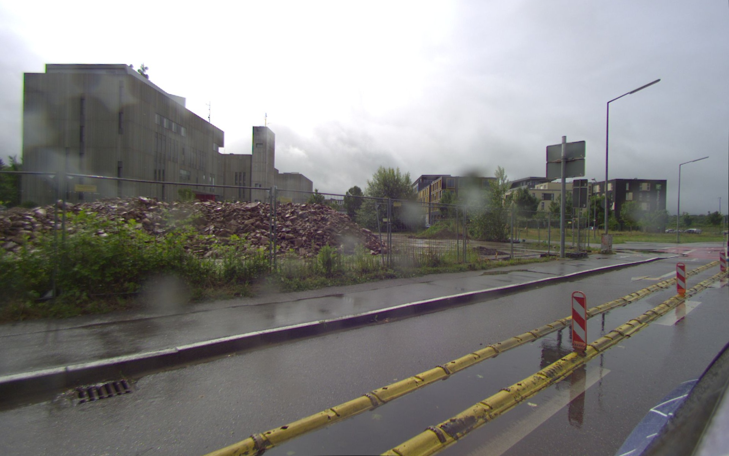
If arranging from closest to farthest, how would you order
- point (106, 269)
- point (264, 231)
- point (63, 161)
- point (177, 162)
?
point (106, 269)
point (264, 231)
point (63, 161)
point (177, 162)

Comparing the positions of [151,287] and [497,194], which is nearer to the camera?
[151,287]

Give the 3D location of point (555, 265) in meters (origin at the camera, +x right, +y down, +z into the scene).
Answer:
(6.98, 1.44, 13.46)

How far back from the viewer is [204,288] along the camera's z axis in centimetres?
681

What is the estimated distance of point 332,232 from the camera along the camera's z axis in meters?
16.2

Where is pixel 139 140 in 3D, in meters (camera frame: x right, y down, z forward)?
(-37.25, -13.61, 63.82)

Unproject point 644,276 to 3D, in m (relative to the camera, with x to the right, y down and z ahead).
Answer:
(8.98, 1.60, 11.88)

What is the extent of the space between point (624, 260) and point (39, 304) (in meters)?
18.9

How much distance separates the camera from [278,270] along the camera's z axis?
7.93m

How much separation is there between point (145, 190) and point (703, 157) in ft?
255

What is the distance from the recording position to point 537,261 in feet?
48.3

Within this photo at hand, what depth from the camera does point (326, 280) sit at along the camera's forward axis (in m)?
8.33

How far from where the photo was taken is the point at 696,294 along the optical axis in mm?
8577

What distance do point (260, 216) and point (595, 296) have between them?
12.5 meters

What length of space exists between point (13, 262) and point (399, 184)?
4691 cm

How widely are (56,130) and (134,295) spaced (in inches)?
2874

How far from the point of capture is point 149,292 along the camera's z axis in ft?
20.9

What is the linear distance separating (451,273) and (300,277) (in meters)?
4.70

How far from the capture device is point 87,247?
241 inches

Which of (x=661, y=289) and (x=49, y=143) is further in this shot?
(x=49, y=143)

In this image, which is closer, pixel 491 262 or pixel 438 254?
pixel 438 254

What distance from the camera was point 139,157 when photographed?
63840 millimetres

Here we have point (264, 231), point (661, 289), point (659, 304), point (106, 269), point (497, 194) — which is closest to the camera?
point (106, 269)
